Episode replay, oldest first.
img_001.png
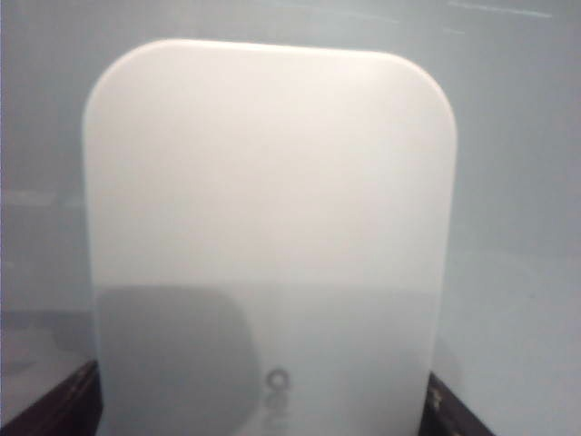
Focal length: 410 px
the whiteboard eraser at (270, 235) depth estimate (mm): 70
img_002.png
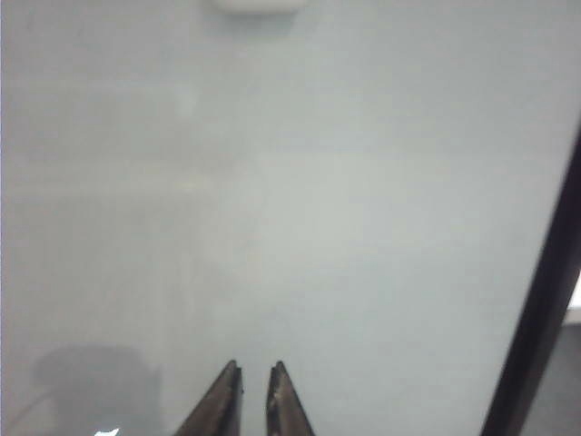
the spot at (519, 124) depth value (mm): 347
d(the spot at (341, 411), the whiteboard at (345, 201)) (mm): 253
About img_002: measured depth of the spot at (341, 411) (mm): 457
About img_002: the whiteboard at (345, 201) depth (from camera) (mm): 347
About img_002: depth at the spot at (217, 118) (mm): 298
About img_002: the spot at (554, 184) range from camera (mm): 380
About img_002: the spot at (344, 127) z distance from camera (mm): 319
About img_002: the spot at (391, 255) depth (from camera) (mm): 381
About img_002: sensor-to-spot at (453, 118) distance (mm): 334
